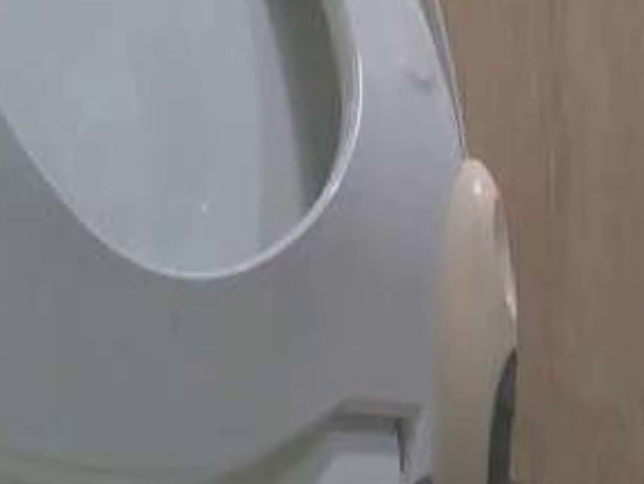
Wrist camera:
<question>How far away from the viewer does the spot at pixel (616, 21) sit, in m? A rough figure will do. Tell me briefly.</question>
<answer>The estimated depth of the spot at pixel (616, 21) from the camera is 0.70 m.</answer>
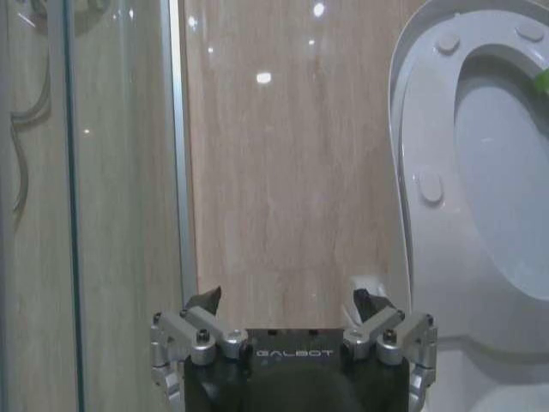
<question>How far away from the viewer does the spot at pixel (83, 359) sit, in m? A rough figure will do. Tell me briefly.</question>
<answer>The estimated depth of the spot at pixel (83, 359) from the camera is 0.33 m.</answer>
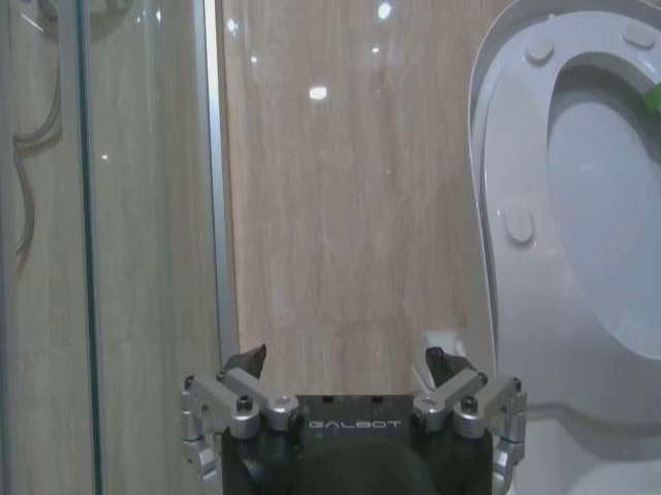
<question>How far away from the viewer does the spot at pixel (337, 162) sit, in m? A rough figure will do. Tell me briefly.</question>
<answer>The estimated depth of the spot at pixel (337, 162) from the camera is 0.71 m.</answer>
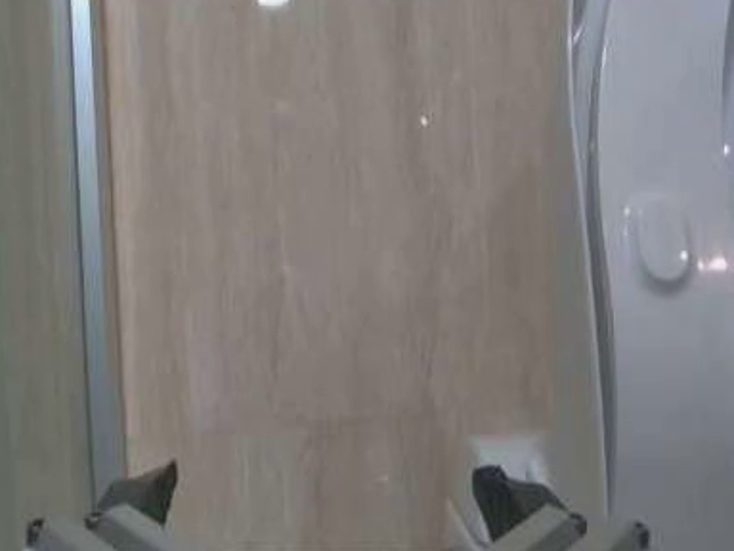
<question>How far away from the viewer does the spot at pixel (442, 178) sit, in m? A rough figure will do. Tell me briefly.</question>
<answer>The estimated depth of the spot at pixel (442, 178) from the camera is 0.72 m.</answer>
